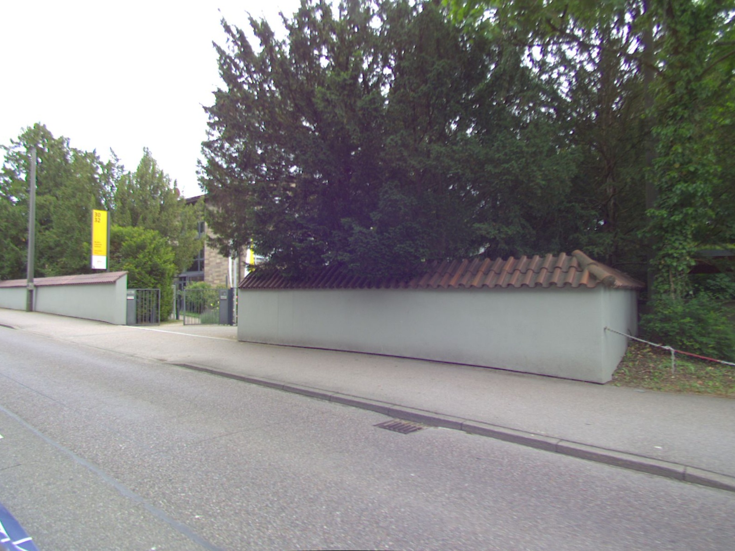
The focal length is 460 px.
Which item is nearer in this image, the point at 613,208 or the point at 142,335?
the point at 613,208

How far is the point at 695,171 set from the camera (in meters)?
9.51

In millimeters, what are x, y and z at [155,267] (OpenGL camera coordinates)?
(-9945, 335, -21128)

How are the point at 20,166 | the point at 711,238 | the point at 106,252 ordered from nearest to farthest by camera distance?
the point at 711,238, the point at 106,252, the point at 20,166

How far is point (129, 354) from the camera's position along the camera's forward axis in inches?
430

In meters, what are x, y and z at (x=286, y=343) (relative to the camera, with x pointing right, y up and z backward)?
(-2.06, -1.66, -11.50)

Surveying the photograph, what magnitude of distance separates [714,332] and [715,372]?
1109 millimetres

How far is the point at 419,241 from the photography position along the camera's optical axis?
8668mm

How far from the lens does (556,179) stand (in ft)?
26.3

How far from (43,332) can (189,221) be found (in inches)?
445

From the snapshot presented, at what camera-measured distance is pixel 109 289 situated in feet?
61.3

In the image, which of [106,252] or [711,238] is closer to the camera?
[711,238]

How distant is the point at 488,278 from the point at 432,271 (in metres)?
1.25

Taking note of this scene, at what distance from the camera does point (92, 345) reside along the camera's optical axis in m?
12.6

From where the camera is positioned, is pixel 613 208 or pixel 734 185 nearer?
pixel 734 185

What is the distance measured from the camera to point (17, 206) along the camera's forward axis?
110ft

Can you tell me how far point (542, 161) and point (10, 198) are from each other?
42.7 m

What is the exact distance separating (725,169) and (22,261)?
121ft

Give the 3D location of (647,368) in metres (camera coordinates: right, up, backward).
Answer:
(5.02, -1.61, -8.46)

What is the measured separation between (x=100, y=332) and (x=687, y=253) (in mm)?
17784

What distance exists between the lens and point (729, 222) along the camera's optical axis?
9.78m

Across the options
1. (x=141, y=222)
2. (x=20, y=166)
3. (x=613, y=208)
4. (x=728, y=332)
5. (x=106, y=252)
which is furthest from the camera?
(x=20, y=166)

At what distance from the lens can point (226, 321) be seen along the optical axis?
67.5 feet
